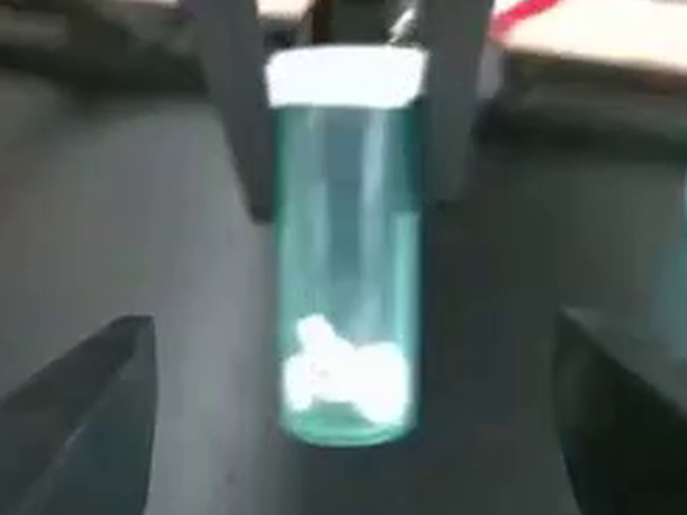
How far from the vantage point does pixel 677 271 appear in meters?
0.44

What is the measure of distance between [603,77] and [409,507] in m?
0.31

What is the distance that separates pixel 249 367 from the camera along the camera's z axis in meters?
0.37

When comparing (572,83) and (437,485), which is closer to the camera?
(437,485)

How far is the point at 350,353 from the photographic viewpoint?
5.61 inches

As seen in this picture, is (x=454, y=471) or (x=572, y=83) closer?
(x=454, y=471)

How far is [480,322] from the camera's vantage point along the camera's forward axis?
40.4 centimetres

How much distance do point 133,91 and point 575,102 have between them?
249 mm

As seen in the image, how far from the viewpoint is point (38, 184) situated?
17.47 inches

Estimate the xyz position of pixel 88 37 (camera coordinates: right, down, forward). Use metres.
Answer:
(-0.148, -0.127, 0.516)

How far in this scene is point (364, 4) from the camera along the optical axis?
0.49 metres

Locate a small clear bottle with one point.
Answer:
[347, 282]

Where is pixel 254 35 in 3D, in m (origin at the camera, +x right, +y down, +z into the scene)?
(-0.013, -0.034, 0.136)

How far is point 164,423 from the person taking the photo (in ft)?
1.14

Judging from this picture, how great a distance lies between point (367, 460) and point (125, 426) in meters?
0.27

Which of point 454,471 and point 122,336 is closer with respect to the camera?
point 122,336

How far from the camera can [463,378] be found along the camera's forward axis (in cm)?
38.0

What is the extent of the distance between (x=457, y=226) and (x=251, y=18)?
324 millimetres
